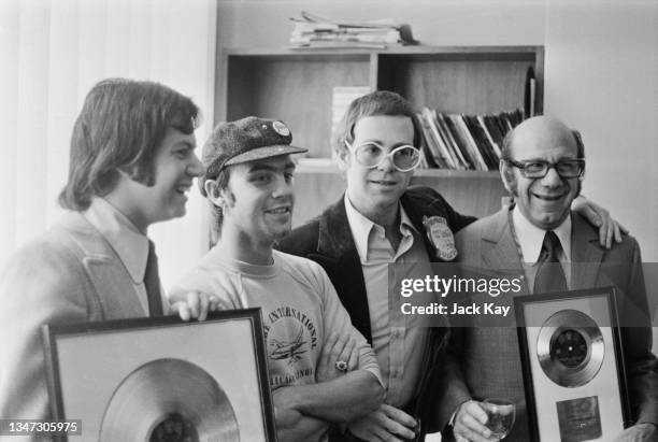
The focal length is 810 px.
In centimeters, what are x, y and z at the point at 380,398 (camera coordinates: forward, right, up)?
(164, 10, -36)

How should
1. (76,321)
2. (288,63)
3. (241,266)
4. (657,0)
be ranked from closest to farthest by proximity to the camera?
1. (76,321)
2. (241,266)
3. (657,0)
4. (288,63)

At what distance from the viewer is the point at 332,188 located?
219 cm

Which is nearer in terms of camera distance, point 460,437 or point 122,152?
point 122,152

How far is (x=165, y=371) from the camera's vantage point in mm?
1343

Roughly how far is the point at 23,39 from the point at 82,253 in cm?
51

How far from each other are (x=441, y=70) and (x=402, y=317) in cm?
86

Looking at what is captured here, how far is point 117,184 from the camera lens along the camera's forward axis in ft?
4.43

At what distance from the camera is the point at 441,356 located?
1.75 m

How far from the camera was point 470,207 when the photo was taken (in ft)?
7.27

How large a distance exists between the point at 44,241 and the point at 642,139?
1.36m

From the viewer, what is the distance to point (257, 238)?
152 cm

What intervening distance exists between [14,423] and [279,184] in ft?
2.00

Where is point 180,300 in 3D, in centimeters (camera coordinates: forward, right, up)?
(141, -26, -14)

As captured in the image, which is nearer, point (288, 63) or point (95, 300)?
point (95, 300)

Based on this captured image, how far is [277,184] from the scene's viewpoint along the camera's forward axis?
4.99 ft

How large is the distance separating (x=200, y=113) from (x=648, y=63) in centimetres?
106

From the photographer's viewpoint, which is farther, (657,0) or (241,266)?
(657,0)

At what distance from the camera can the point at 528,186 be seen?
1745 mm

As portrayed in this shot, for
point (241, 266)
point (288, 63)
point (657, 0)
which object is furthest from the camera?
point (288, 63)

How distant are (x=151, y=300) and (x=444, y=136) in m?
1.13

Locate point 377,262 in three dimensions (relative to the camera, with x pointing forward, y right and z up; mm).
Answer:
(1736, 105, -90)

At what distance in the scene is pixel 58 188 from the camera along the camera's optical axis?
1.43 m
